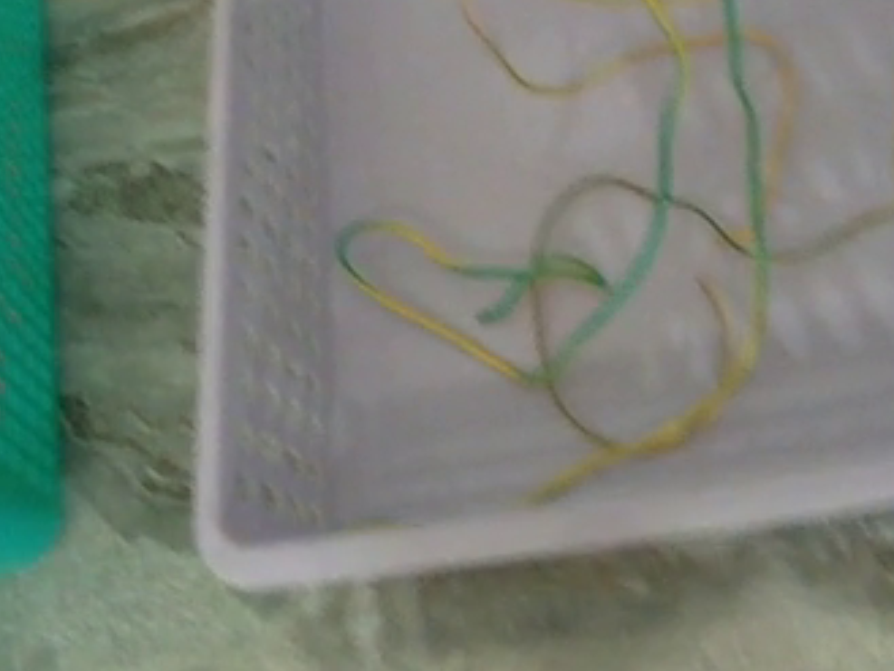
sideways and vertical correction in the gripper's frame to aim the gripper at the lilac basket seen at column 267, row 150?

55 millimeters to the left, 75 millimeters down

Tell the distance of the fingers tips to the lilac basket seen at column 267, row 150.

280 millimeters

